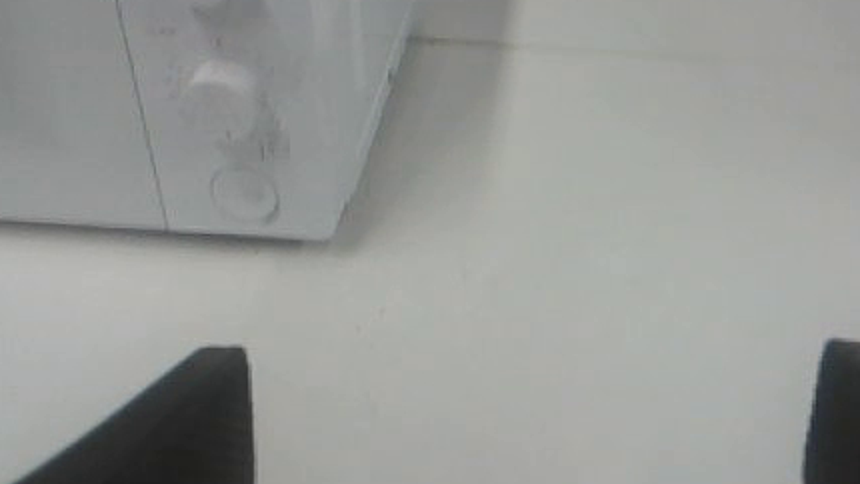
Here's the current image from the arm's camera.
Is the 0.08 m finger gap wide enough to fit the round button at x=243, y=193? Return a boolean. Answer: True
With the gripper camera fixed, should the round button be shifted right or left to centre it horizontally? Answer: right
